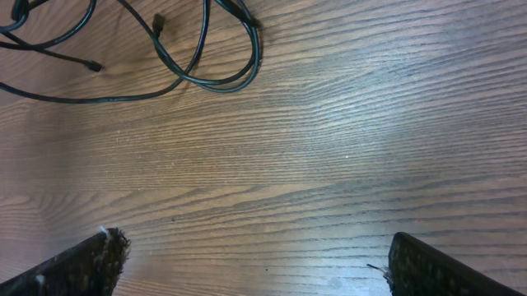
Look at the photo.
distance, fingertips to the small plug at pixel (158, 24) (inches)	12
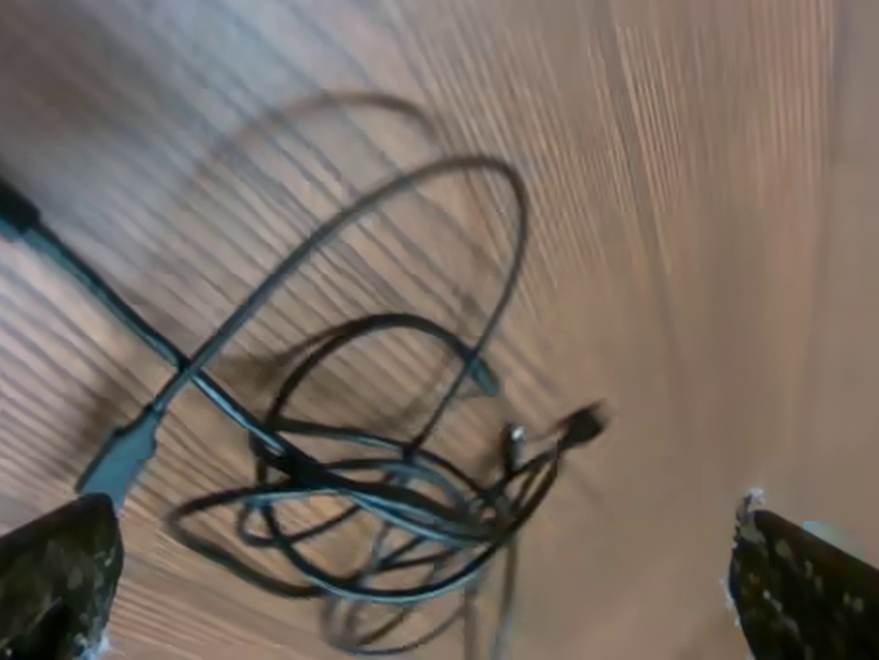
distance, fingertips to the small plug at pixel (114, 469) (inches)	7
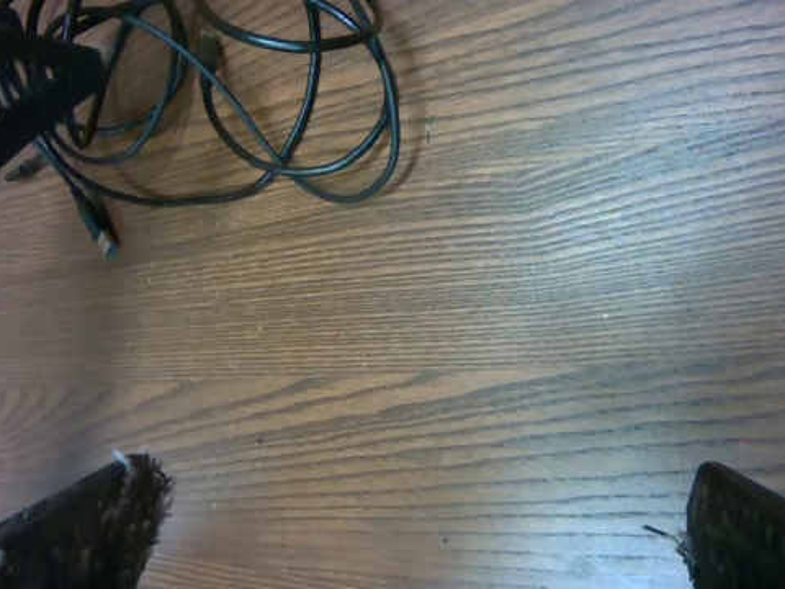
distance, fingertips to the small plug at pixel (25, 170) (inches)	18
